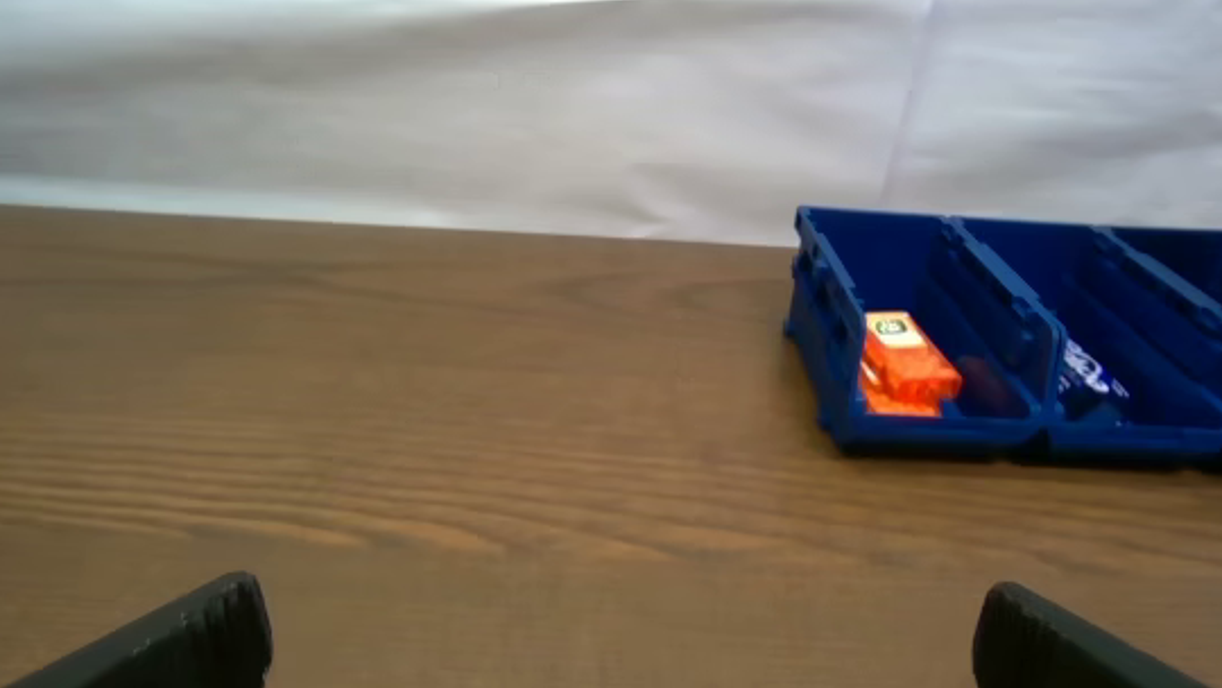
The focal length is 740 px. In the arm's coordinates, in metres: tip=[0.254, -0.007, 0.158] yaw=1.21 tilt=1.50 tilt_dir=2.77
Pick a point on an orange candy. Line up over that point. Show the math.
Orange candy: pixel (908, 370)
Spot straight below the gripper: below the picture
Gap right in the picture ≈ 0.150 m
Gap up in the picture ≈ 0.271 m
Picture right, in the arm's axes = (cos(yaw), sin(yaw)) = (cos(1.21), sin(1.21)) = (0.353, 0.936)
Picture up, in the arm's axes = (-sin(yaw), cos(yaw)) = (-0.936, 0.353)
Move = gap right × picture right + gap up × picture up = 0.150 × (0.353, 0.936) + 0.271 × (-0.936, 0.353) = (-0.201, 0.236) m
Goal = tip + move = (0.254, -0.007) + (-0.201, 0.236) = (0.053, 0.229) m
Distance to move = √((-0.201)² + 0.236²) = 0.310 m
Lined up before the move (within 0.02 m)? 0.310 ≥ 0.02, so no
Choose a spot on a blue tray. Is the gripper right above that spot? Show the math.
Blue tray: pixel (824, 354)
Spot straight below the gripper: below the picture
Gap right in the picture ≈ 0.112 m
Gap up in the picture ≈ 0.292 m
Picture right, in the arm's axes = (cos(yaw), sin(yaw)) = (cos(1.21), sin(1.21)) = (0.353, 0.936)
Picture up, in the arm's axes = (-sin(yaw), cos(yaw)) = (-0.936, 0.353)
Move = gap right × picture right + gap up × picture up = 0.112 × (0.353, 0.936) + 0.292 × (-0.936, 0.353) = (-0.234, 0.208) m
Goal = tip + move = (0.254, -0.007) + (-0.234, 0.208) = (0.020, 0.201) m
Distance to move = √((-0.234)² + 0.208²) = 0.313 m
Lined up (within 0.02 m)? 0.313 ≥ 0.02, so no
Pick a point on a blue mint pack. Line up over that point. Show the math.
Blue mint pack: pixel (1091, 370)
Spot straight below the gripper: below the picture
Gap right in the picture ≈ 0.259 m
Gap up in the picture ≈ 0.293 m
Picture right, in the arm's axes = (cos(yaw), sin(yaw)) = (cos(1.21), sin(1.21)) = (0.353, 0.936)
Picture up, in the arm's axes = (-sin(yaw), cos(yaw)) = (-0.936, 0.353)
Move = gap right × picture right + gap up × picture up = 0.259 × (0.353, 0.936) + 0.293 × (-0.936, 0.353) = (-0.183, 0.346) m
Goal = tip + move = (0.254, -0.007) + (-0.183, 0.346) = (0.071, 0.339) m
Distance to move = √((-0.183)² + 0.346²) = 0.391 m
Lined up before the move (within 0.02 m)? 0.391 ≥ 0.02, so no
